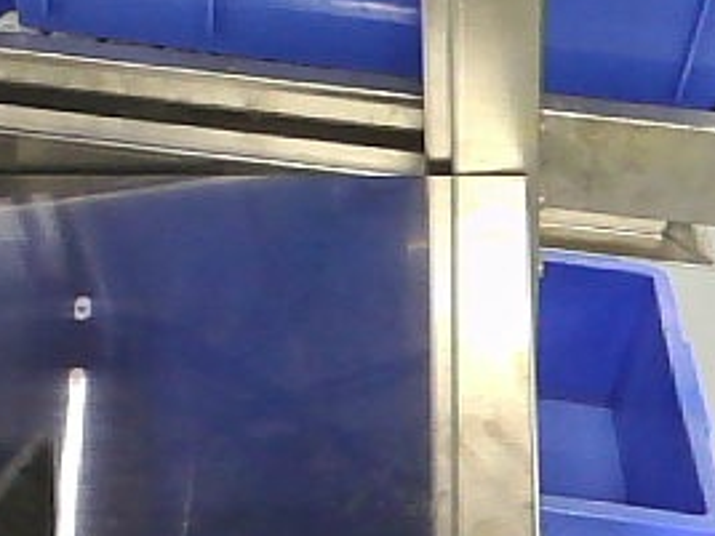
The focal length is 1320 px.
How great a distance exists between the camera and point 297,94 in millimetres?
792

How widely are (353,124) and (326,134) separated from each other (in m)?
0.018

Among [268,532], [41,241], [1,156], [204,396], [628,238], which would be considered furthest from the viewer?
[628,238]

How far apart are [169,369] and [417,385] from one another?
0.382 ft

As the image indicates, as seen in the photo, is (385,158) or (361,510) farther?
(385,158)

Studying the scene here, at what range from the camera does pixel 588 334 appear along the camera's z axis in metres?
1.439

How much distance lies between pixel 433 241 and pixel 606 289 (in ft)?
2.423

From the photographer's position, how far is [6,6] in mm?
870

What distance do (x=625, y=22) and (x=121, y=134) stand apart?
0.310 meters

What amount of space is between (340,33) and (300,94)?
51 millimetres

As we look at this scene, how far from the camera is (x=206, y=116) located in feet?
2.622

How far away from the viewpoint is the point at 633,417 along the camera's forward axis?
1.390 metres

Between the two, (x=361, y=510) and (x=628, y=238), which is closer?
(x=361, y=510)

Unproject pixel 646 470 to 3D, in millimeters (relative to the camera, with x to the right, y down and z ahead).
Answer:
(288, 201, 1317)

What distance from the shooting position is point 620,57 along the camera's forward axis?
80.8 centimetres

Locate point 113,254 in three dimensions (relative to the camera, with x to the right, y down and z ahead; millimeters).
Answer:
(-128, -7, 696)

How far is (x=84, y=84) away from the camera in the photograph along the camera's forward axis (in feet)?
2.591

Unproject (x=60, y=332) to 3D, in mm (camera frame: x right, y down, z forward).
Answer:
(-143, 31, 644)

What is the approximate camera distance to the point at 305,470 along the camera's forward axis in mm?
566

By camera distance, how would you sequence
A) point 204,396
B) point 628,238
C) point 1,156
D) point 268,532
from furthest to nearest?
point 628,238 > point 1,156 > point 204,396 > point 268,532

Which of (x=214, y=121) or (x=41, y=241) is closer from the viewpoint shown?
(x=41, y=241)

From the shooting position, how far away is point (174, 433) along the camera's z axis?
588 millimetres
